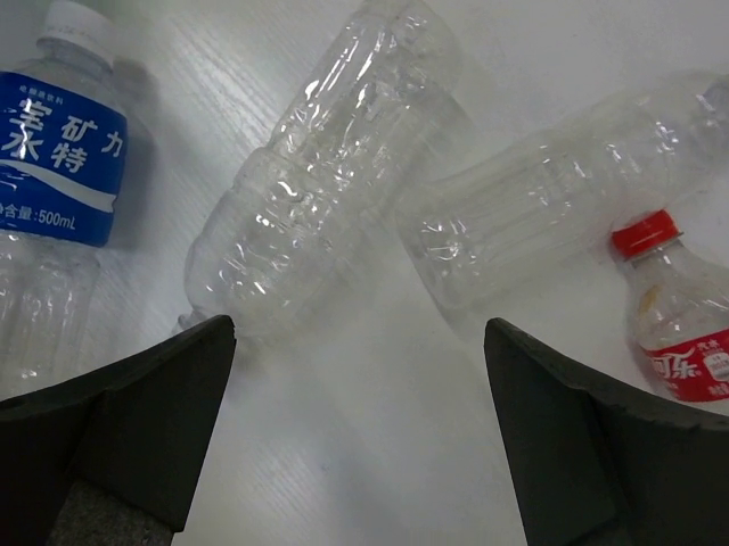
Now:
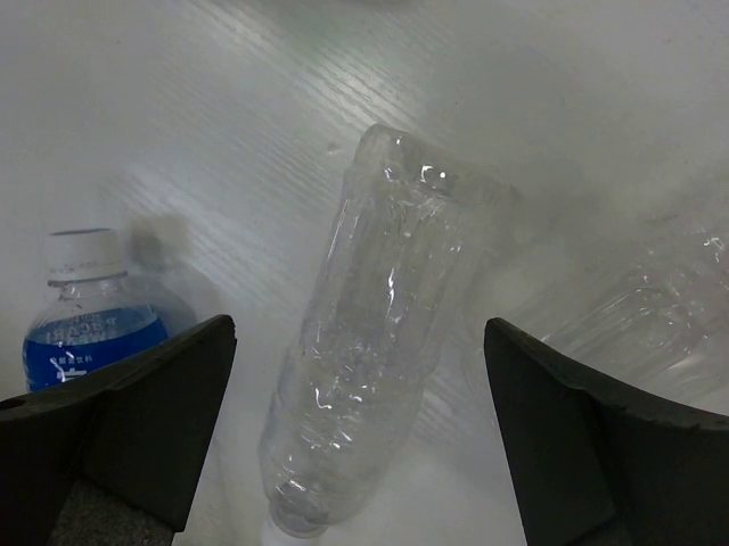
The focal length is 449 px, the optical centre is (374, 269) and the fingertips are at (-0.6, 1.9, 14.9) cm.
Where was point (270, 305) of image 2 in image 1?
[232, 156]
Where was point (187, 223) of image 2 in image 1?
[179, 64]
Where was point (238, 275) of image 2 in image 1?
[211, 121]
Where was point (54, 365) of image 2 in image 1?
[22, 93]
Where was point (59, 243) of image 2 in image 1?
[68, 7]
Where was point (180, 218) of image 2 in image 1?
[174, 59]
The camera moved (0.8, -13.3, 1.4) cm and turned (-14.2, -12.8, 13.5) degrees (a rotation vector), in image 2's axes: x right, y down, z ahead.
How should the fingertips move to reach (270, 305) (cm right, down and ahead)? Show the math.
Same point in image 1: (232, 156)
Lens distortion: small
With the camera's turn undone = (232, 156) rotated by (14.2, 12.8, -13.5) degrees = (292, 65)
Shift in y = 65 − 305 = -240 px
Pixels from centre = 65 − 269 = -204 px
Depth = (focal length × move down − pixels from centre × move ahead) / shift = (449 × (-13.3) − (-204) × 1.4) / (-240) = (-5971.7 − (-285.6)) / (-240) = -5686.1 / (-240) = 23.7 cm
Right of the camera = (x − centre x) × depth / focal length = (270 − 374) × 23.7 / 449 = -5.5 cm
Down from the camera = (y − centre y) × depth / focal length = (305 − 269) × 23.7 / 449 = 1.9 cm
From the fingertips = (right, down, depth) − fingertips = (-5.5, 1.9, 23.7) − (-0.6, 1.9, 14.9) = (-4.9, 0.0, 8.8) cm
Is that point where the fingertips would close? no
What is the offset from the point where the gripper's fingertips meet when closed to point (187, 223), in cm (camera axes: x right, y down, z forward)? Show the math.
Same point in image 1: (179, 64)
Lens distortion: small
With the camera's turn undone = (179, 64) rotated by (14.2, 12.8, -13.5) degrees = (214, -18)
Shift in y = -18 − 223 = -241 px
Pixels from centre = -18 − 269 = -287 px
Depth = (focal length × move down − pixels from centre × move ahead) / shift = (449 × (-13.3) − (-287) × 1.4) / (-241) = (-5971.7 − (-401.8)) / (-241) = -5569.9 / (-241) = 23.1 cm
Right of the camera = (x − centre x) × depth / focal length = (187 − 374) × 23.1 / 449 = -9.6 cm
Down from the camera = (y − centre y) × depth / focal length = (223 − 269) × 23.1 / 449 = -2.4 cm
From the fingertips = (right, down, depth) − fingertips = (-9.6, -2.4, 23.1) − (-0.6, 1.9, 14.9) = (-9.0, -4.3, 8.2) cm
Is that point where the fingertips would close? no
